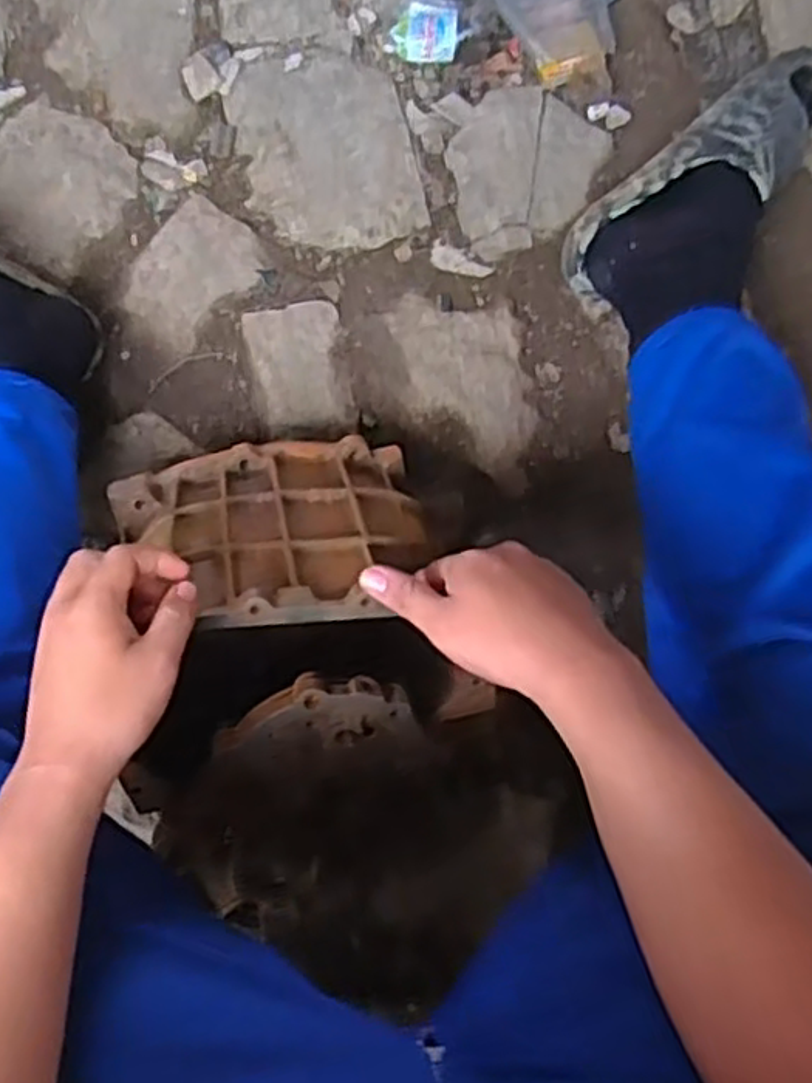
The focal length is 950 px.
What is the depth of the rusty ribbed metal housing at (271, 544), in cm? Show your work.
Endpoints: (122, 540), (423, 515)
Actual size ≈ 22.6 cm
Size in the image = √((423 − 122)² + (540 − 515)²) = 302 px
Depth = focal length × actual size / size in the image = 950 × 22.6 / 302 = 71.1 cm
